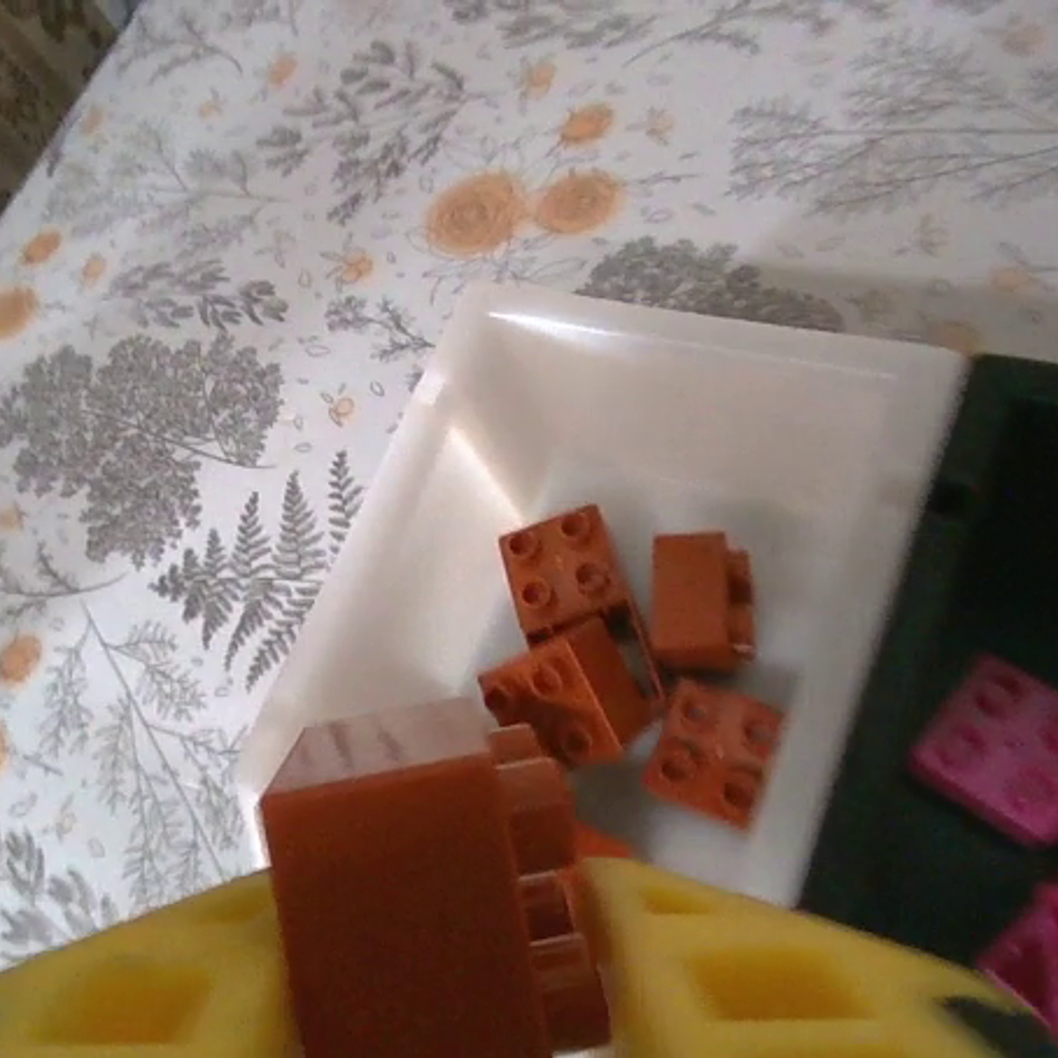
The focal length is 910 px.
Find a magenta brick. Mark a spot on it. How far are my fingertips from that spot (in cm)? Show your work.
Where the fingertips would meet: pixel (454, 905), depth: about 9.3 cm
Magenta brick: pixel (1012, 751), depth: about 20.6 cm
Forward = object depth - fingertip depth = 20.6 - 9.3 = 11.3 cm
Right of the fingertips: about 12.9 cm
Down from the fingertips: about 0.8 cm
Distance = sqrt(forward^2 + right^2 + down^2) = sqrt(11.3^2 + 12.9^2 + 0.8^2) = 17.2 cm
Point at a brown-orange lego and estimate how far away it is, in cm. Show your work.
Pixel: (702, 630)
Edges: (701, 534), (701, 669)
Size in pixels = 669 - 534 = 135 px
True size: about 3.6 cm
Depth = focal length * true size / size in pixels = 910 * 3.6 / 135 = 24.3 cm
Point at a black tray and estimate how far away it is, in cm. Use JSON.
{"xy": [1045, 560], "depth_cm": 22.2}
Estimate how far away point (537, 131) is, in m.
0.363
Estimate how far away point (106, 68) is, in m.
0.498
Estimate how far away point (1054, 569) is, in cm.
22.6
